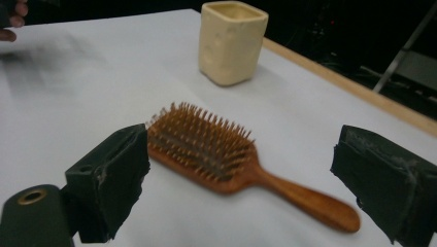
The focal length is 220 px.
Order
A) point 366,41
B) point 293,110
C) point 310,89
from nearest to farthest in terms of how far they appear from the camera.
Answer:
point 293,110, point 310,89, point 366,41

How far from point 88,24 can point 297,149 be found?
0.526 meters

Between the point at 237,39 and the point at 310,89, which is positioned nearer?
the point at 237,39

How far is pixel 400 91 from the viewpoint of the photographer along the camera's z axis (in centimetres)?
169.4

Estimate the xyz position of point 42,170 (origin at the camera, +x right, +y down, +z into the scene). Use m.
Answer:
(-0.177, 0.048, 0.225)

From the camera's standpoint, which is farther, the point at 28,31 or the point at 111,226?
the point at 28,31

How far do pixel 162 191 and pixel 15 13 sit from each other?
0.331 meters

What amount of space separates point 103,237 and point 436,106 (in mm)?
2232

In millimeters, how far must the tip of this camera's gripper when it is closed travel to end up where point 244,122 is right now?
204

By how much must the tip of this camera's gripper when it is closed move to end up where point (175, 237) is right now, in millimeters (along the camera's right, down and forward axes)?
(-45, 92, 79)

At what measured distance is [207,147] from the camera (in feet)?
0.764

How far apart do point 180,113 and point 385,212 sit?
218 mm

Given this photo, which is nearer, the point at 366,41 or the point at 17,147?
the point at 17,147

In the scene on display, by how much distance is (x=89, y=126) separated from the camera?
27.7 centimetres

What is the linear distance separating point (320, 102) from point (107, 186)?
376mm

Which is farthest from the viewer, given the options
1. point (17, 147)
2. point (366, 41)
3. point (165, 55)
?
point (366, 41)

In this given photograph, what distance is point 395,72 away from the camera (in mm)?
1411

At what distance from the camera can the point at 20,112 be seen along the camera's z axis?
280 millimetres

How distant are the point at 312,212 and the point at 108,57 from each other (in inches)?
15.98

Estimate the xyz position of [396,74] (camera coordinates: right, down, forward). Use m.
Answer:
(1.142, -0.313, 1.425)

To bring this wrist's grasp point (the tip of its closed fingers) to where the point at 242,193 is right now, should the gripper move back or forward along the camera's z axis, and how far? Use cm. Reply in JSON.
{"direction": "forward", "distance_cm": 11.8}

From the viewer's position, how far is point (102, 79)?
1.158 feet

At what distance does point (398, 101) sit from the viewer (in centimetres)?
160.2

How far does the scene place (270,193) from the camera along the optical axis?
23.5 centimetres

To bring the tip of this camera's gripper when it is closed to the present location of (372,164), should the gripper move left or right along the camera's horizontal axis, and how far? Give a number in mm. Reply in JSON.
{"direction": "right", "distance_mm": 41}

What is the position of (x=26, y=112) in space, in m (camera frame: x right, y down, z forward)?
(-0.243, -0.013, 0.282)

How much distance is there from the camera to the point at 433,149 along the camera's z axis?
315 millimetres
